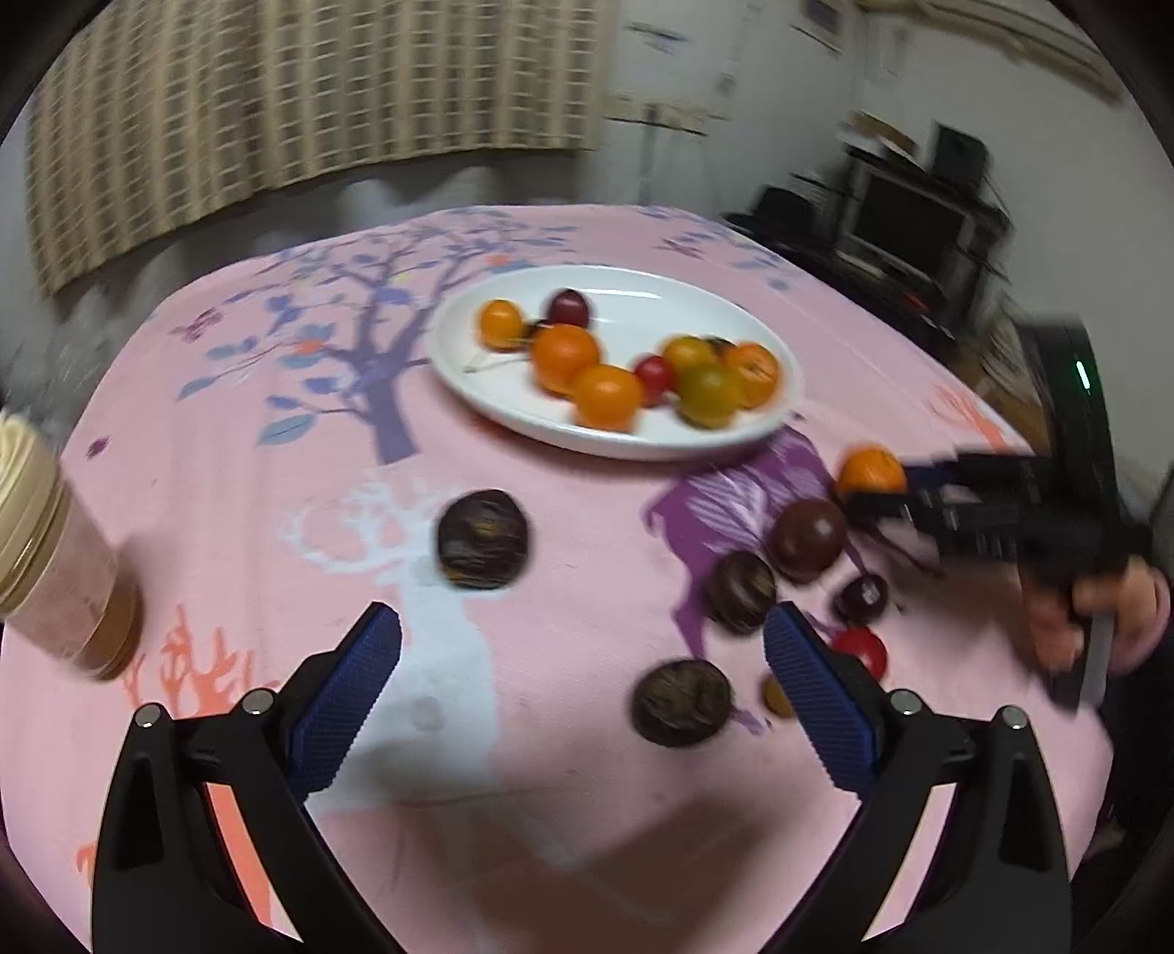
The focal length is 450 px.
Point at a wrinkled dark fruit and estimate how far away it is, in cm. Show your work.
Location: (483, 531)
Endpoints: (436, 539), (528, 539)
Size in the image = 528 - 436 = 92 px
True size ≈ 3.9 cm
Depth = focal length * true size / size in the image = 450 * 3.9 / 92 = 19.1 cm
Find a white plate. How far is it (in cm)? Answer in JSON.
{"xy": [637, 310], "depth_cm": 37.4}
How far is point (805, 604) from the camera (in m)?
0.19
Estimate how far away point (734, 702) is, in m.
0.16
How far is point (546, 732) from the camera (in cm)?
14.7
